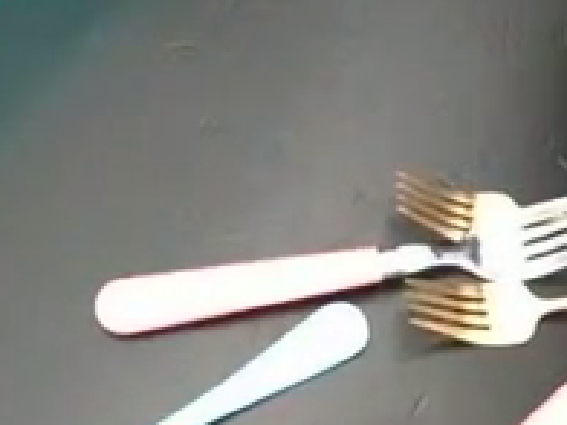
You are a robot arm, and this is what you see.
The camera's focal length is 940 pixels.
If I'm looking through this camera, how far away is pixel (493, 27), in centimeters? 39.3 centimeters.
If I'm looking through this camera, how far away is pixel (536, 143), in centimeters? 36.3 centimeters.
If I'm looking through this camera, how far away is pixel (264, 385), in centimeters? 30.5 centimeters.
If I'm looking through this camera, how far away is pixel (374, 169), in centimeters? 35.4 centimeters.
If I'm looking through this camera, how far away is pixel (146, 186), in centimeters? 34.5 centimeters.
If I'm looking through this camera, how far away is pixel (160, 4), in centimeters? 39.1 centimeters.
